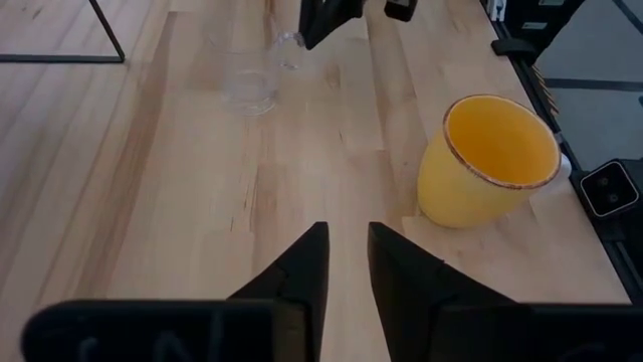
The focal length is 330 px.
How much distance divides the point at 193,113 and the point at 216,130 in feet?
0.123

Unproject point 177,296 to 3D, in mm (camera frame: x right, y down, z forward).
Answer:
(-120, 91, 264)

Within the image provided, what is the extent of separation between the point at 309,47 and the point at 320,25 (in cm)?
2.4

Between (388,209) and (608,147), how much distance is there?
183.3cm

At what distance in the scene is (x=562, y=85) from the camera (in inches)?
70.08

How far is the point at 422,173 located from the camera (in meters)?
0.291

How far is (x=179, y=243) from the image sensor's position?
28.7 centimetres

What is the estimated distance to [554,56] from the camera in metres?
1.910

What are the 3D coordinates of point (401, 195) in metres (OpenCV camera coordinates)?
(0.078, 0.011, 0.330)

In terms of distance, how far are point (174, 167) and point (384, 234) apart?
288mm

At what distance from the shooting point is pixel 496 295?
2.43 inches

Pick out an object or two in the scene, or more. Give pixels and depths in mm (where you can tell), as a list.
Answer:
- clear cup (249, 74)
- orange mug (486, 160): 295 mm

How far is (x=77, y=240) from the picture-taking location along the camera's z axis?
28.0 centimetres

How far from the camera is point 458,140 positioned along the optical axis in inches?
11.10

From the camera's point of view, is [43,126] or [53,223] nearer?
[53,223]

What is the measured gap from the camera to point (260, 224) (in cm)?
30.2

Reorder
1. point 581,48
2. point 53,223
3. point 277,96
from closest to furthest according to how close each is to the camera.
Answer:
point 53,223, point 277,96, point 581,48

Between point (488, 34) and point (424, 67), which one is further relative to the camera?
point (488, 34)
